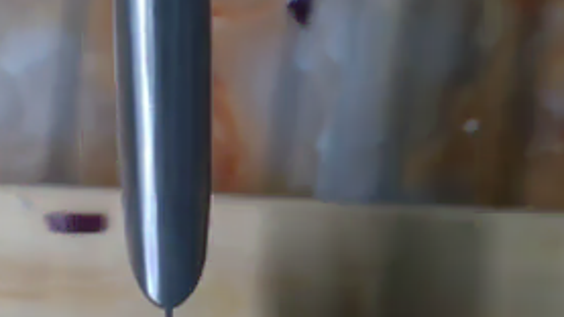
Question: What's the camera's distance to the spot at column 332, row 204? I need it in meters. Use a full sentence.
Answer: In camera coordinates, the spot at column 332, row 204 has a depth of 0.314 m.

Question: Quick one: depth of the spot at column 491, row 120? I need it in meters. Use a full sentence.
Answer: Relative to the camera, the spot at column 491, row 120 sits at a depth of 0.333 m.

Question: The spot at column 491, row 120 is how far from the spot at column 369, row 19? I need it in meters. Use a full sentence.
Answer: Taking depth into account, the spot at column 369, row 19 and the spot at column 491, row 120 are 0.056 m apart.

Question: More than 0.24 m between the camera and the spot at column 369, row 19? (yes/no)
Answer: Yes

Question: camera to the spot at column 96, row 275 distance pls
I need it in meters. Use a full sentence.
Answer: The z-distance from the camera to the spot at column 96, row 275 is 0.308 m.

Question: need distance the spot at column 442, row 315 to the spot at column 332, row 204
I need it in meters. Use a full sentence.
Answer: The Euclidean distance from the spot at column 442, row 315 to the spot at column 332, row 204 measures 0.052 m.

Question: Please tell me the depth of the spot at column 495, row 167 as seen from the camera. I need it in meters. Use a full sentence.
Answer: The spot at column 495, row 167 has a depth from the camera of 0.334 m.

